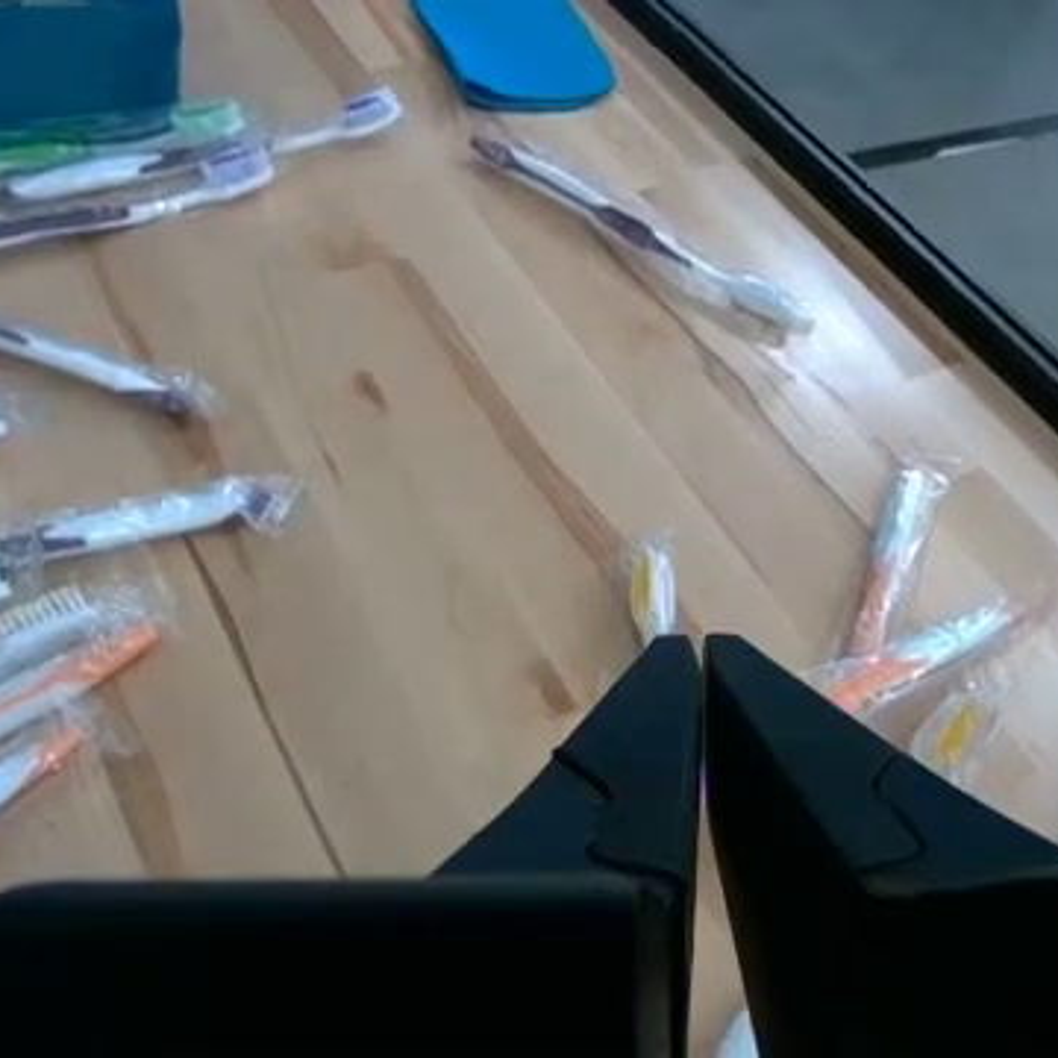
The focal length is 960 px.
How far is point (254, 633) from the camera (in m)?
0.30
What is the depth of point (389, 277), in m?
0.41
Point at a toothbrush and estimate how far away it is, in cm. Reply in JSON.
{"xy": [745, 292], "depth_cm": 44.7}
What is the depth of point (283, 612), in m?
0.31
